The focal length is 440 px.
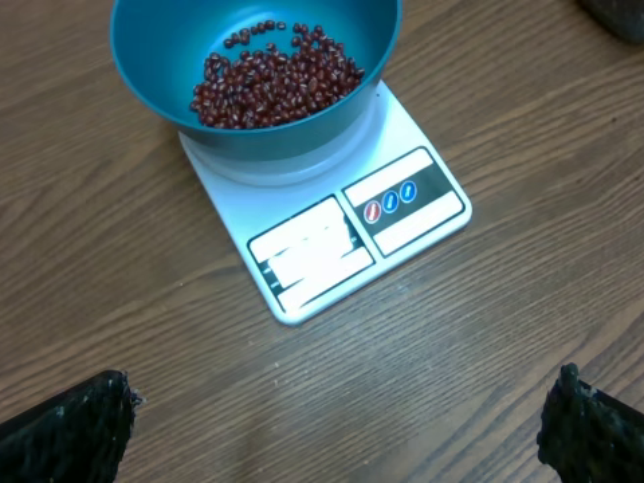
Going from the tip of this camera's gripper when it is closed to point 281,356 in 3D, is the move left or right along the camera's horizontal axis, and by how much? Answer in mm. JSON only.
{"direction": "left", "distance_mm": 30}

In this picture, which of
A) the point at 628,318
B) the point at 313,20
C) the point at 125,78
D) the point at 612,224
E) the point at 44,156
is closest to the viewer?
the point at 125,78

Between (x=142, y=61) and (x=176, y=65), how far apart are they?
36mm

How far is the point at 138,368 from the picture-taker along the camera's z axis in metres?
0.289

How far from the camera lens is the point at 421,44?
36.1 cm

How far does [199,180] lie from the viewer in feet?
1.094

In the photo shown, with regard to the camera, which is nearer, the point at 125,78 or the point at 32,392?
the point at 125,78

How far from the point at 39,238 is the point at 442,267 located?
29.1 cm

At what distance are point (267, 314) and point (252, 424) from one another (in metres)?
0.069

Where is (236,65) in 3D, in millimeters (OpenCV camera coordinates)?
(-59, -124, 309)

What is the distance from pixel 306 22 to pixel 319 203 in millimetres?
140

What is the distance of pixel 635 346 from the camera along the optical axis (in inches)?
10.50

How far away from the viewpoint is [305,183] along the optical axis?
30.0cm

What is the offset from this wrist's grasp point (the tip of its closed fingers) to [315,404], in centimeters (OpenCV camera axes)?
(-0.8, 6.8, 17.7)

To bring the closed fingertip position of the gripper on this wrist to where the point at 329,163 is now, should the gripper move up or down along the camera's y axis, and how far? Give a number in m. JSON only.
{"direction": "up", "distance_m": 0.086}

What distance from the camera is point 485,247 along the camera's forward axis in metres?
0.297

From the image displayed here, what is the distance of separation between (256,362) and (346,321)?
0.064 meters

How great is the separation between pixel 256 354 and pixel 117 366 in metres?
0.092

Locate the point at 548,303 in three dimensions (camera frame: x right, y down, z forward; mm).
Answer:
(150, 42, 281)

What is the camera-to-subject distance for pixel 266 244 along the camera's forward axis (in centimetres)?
28.9

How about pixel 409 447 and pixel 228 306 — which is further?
pixel 228 306

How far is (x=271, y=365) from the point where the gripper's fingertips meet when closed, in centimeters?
19.7

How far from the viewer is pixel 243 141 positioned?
23.3 centimetres

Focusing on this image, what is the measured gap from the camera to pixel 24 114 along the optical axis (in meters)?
0.368

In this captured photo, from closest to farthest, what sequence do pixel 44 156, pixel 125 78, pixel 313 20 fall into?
pixel 125 78 → pixel 313 20 → pixel 44 156

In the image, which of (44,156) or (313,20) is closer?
(313,20)

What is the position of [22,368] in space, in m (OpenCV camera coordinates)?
(-0.197, 0.084, 0.296)
